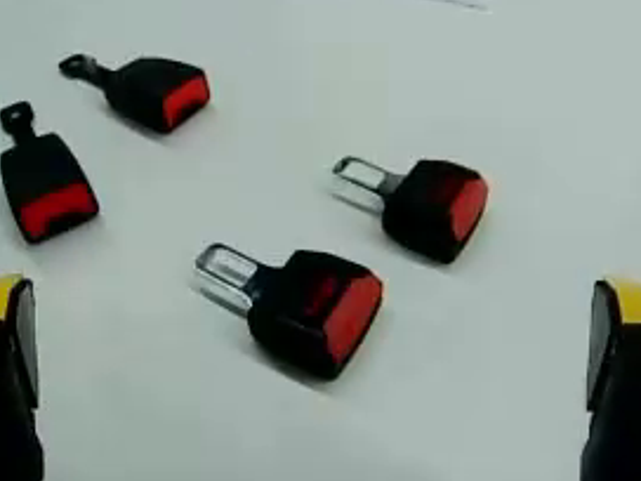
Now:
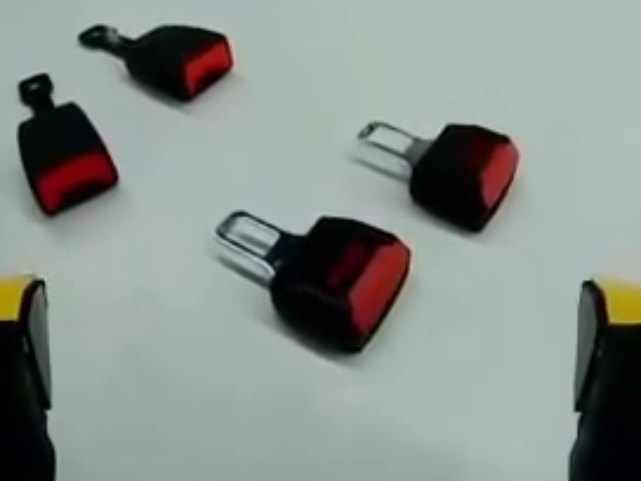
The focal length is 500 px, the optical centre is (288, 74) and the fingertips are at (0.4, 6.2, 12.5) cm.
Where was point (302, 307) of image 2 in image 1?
[280, 337]
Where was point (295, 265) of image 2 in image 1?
[272, 296]
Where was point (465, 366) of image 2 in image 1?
[438, 392]
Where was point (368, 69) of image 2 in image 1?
[342, 104]
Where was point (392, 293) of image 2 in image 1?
[365, 323]
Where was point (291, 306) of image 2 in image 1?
[269, 335]
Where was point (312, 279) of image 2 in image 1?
[289, 310]
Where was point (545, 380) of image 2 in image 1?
[516, 405]
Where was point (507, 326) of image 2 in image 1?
[479, 353]
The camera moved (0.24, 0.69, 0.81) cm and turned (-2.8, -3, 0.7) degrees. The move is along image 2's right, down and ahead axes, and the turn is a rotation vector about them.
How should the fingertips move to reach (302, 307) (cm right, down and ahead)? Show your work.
Same point in image 1: (280, 337)
Lens distortion: too large to triangulate
Depth ~ 19.0 cm
Right of the camera ~ 0.6 cm
Down from the camera ~ 9.6 cm
From the fingertips = (right, down, depth) - fingertips = (0.6, 9.6, 19.0) - (0.4, 6.2, 12.5) = (0.2, 3.4, 6.5) cm
If I closed now, would that point be between the fingertips? no
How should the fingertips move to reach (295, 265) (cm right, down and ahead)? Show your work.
Same point in image 1: (272, 296)
Lens distortion: too large to triangulate
Depth ~ 20.3 cm
Right of the camera ~ 0.3 cm
Down from the camera ~ 8.1 cm
From the fingertips = (right, down, depth) - fingertips = (0.3, 8.1, 20.3) - (0.4, 6.2, 12.5) = (-0.1, 1.9, 7.8) cm
If I closed now, would that point be between the fingertips? no
